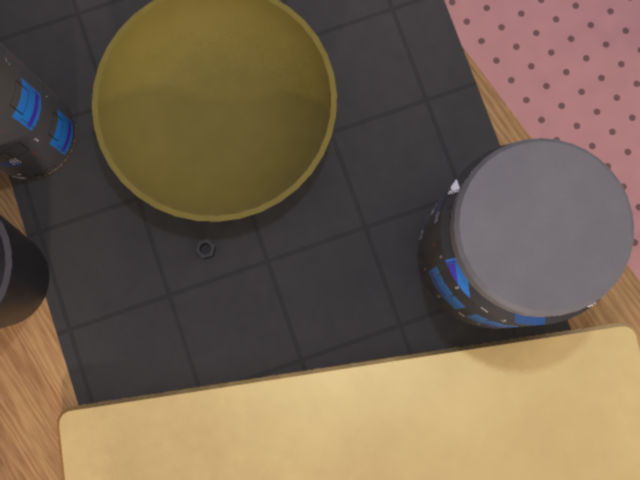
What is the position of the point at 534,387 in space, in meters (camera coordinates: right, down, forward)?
(0.115, 0.079, 0.431)

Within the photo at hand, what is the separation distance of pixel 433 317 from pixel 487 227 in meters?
0.117

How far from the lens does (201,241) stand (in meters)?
0.449

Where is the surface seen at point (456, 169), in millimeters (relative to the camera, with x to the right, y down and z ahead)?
(78, -40, 459)

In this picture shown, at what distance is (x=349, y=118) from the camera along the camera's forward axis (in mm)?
463

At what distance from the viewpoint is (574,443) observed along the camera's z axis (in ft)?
1.402

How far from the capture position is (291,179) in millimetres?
437

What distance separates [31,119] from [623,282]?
32.6 cm

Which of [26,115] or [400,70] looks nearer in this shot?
[26,115]

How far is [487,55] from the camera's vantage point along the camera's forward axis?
1.362 metres

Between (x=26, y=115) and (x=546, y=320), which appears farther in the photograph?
(x=26, y=115)

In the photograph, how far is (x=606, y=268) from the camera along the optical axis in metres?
0.339

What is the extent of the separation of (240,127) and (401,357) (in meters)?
0.157

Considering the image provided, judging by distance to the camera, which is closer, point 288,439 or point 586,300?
point 586,300

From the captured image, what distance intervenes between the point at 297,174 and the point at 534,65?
1.030 meters

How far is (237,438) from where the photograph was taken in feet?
1.406

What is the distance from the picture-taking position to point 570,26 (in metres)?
1.368
